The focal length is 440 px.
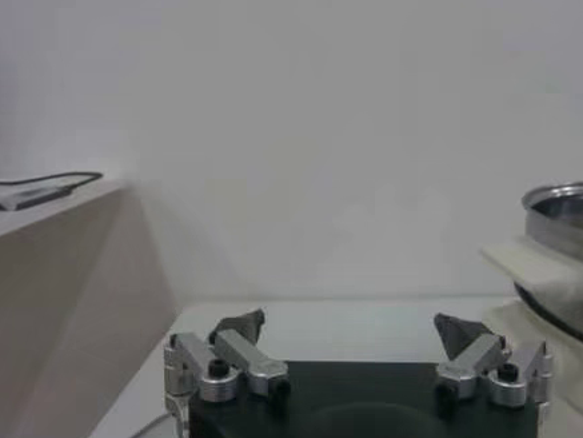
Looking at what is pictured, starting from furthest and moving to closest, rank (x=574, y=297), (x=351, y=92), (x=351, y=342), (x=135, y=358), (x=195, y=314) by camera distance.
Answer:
1. (x=135, y=358)
2. (x=195, y=314)
3. (x=351, y=92)
4. (x=351, y=342)
5. (x=574, y=297)

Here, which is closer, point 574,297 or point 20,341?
point 574,297

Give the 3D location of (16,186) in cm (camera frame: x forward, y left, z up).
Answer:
(62.1, 36.6, 4.4)

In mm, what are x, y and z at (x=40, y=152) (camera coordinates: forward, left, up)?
(694, 375, 100)

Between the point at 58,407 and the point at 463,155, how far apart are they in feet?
2.645

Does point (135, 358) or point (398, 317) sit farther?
point (135, 358)

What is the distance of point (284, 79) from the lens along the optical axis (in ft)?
2.069

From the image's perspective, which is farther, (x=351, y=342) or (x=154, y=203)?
(x=154, y=203)

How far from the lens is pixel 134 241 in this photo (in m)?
0.714

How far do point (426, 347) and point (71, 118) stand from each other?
1.971ft

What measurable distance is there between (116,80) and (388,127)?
0.401m

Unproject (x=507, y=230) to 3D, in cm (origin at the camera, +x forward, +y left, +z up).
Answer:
(64.4, -33.2, -1.8)

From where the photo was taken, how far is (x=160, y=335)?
0.751 metres

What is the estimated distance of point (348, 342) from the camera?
57.8 centimetres

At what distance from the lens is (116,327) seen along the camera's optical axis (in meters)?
0.756

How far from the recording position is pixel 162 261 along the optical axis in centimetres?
71.7

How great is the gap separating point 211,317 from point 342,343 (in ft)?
0.684

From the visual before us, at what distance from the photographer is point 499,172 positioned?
2.058 ft

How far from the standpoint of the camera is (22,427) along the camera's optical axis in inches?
32.63

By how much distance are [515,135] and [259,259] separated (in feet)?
1.410

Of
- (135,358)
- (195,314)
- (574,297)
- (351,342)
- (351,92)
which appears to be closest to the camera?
(574,297)

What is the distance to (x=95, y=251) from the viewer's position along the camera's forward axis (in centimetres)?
72.5

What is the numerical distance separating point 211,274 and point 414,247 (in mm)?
322
